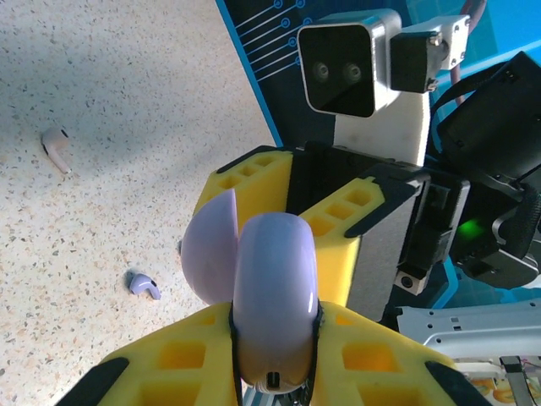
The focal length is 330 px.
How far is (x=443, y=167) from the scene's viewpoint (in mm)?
208

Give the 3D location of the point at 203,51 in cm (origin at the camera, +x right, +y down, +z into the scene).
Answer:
(-10.0, -22.4, 48.6)

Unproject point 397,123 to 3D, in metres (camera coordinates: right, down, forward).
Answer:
(0.062, -0.039, 0.160)

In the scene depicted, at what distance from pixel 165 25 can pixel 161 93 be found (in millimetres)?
113

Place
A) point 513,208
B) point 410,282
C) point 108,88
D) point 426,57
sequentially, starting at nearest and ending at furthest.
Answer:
point 426,57 → point 410,282 → point 513,208 → point 108,88

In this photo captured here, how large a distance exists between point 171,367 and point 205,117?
0.404m

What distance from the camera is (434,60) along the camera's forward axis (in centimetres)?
13.8

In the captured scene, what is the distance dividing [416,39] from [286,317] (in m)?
0.124

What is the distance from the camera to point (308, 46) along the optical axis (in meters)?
0.153

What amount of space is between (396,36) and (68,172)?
0.760 ft

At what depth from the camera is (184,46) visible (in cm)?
44.3

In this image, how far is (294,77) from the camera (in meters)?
0.658

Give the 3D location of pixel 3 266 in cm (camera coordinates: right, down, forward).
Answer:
(-15.4, 3.7, 18.8)

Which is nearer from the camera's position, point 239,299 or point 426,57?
point 239,299

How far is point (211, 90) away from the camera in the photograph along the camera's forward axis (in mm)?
476

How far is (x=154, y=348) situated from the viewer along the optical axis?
2.64 inches

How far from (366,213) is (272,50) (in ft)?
2.022

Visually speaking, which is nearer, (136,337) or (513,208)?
(513,208)

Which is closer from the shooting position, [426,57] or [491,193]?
[426,57]

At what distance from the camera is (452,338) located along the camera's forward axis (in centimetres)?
38.5

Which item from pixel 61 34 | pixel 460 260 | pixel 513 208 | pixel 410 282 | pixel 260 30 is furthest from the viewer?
pixel 260 30

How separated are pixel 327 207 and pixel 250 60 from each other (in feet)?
2.045

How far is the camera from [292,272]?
0.073 metres
